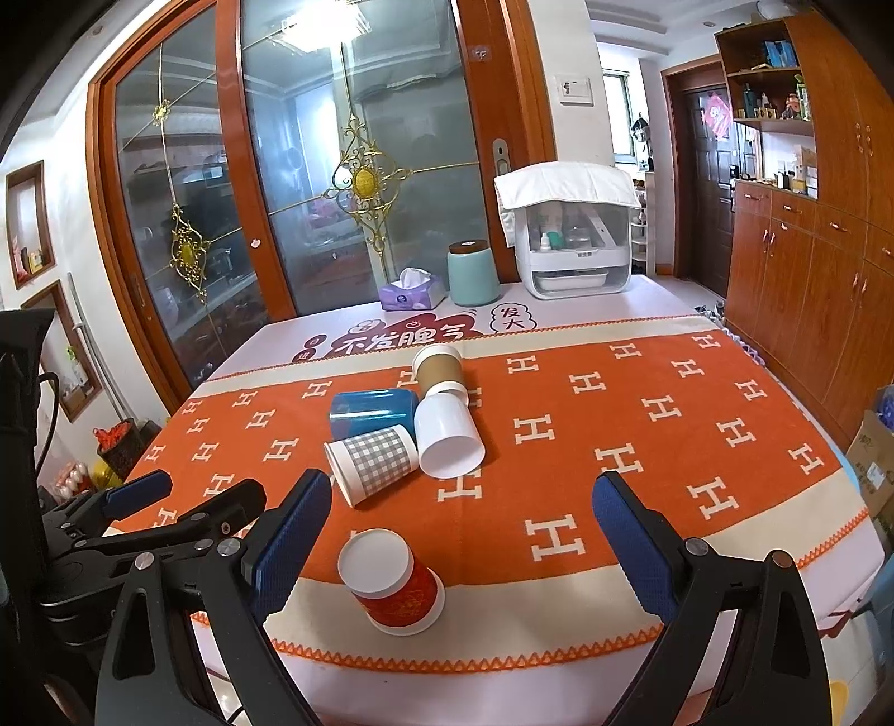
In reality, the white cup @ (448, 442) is 6 cm wide.
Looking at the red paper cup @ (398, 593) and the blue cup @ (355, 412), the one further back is the blue cup.
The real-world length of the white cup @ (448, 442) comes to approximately 10 cm.
